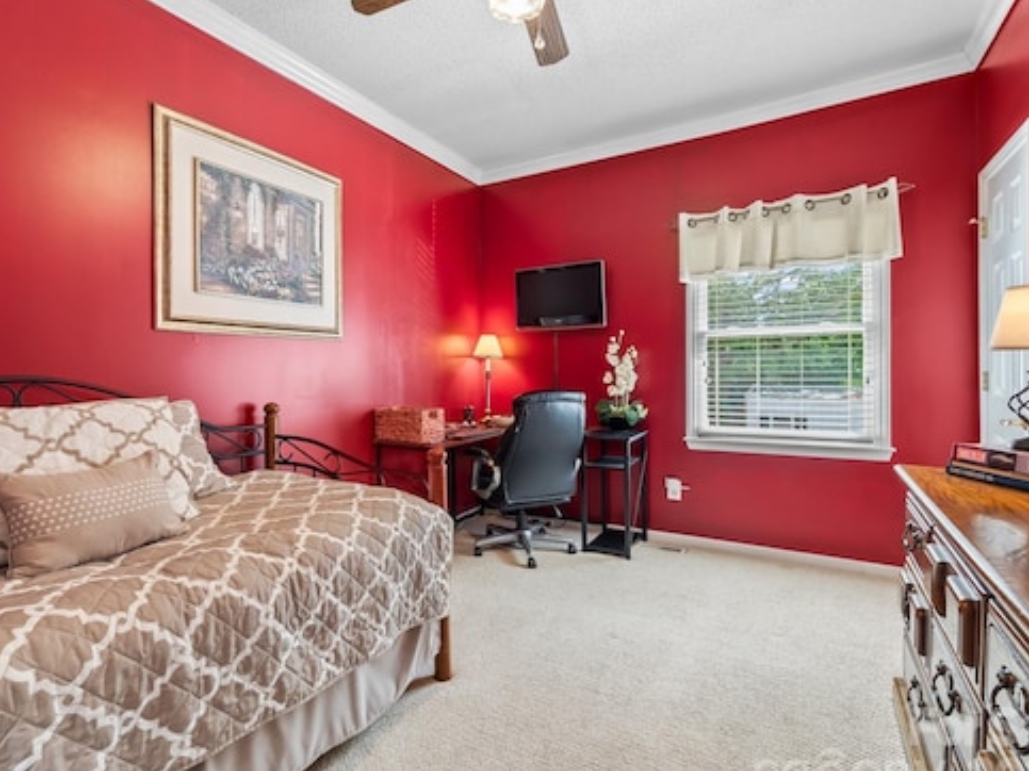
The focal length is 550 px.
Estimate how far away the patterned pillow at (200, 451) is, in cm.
211.5
